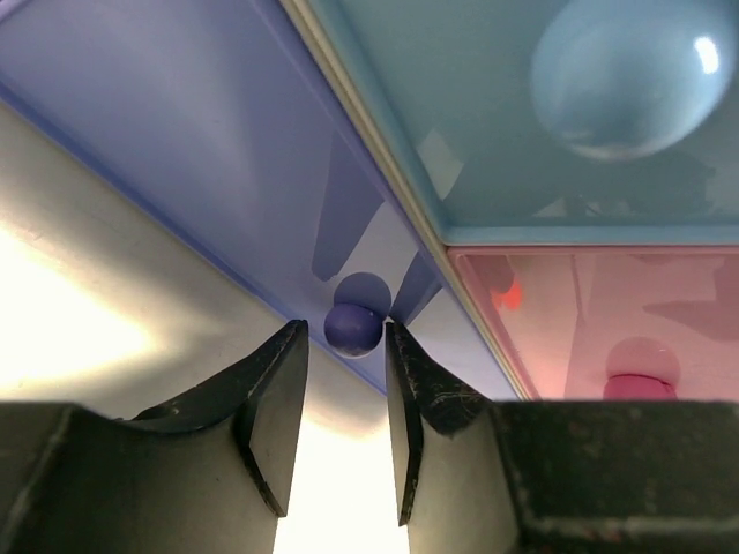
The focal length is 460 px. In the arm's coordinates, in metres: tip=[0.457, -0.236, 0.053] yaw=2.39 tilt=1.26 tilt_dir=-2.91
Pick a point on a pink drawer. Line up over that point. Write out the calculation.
Pink drawer: pixel (609, 322)
Spot straight below the gripper: (344, 332)
Offset right in the picture ≈ 0.017 m
Offset up in the picture ≈ 0.005 m
Picture right, in the arm's axes = (cos(yaw), sin(yaw)) = (cos(2.39), sin(2.39)) = (-0.731, 0.683)
Picture up, in the arm's axes = (-sin(yaw), cos(yaw)) = (-0.683, -0.731)
Move = offset right × picture right + offset up × picture up = 0.017 × (-0.731, 0.683) + 0.005 × (-0.683, -0.731) = (-0.016, 0.008) m
Target = tip + move = (0.457, -0.236) + (-0.016, 0.008) = (0.441, -0.228) m
Length of the move = √((-0.016)² + 0.008²) = 0.018 m
Lined up already (within 0.02 m)? 0.018 < 0.02, so yes
